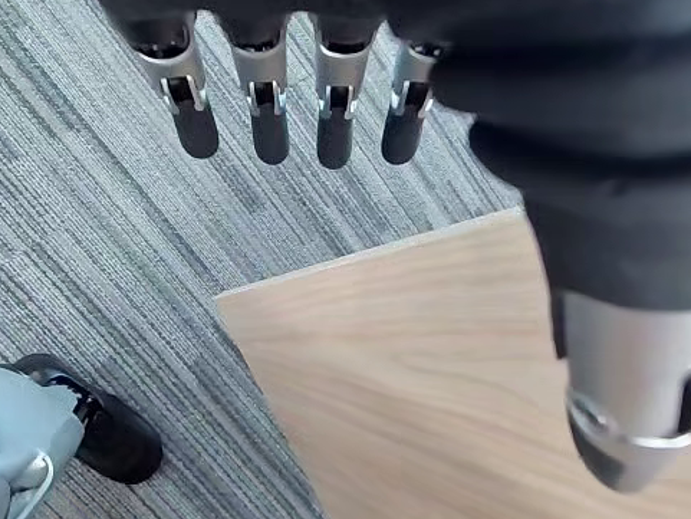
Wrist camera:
Give the 3D distance separating the cabinet door near (481, 398) and point (207, 512). I need it in cm. Tell me briefly. I get 46.1 cm.
Is point (249, 180) further away from the camera than the cabinet door near (481, 398)? yes
Give the depth of point (137, 46) relative to the camera. I need it in cm. Tell me briefly. Looks like 10.3 cm.
Please determine how far apart point (321, 518) and point (23, 150) are. I need it in cm. Tell me briefly. About 61.5 cm.
Under 40 cm from the camera, point (45, 446)? yes
Could you check if point (321, 518) is closer to the camera than 40 cm? no
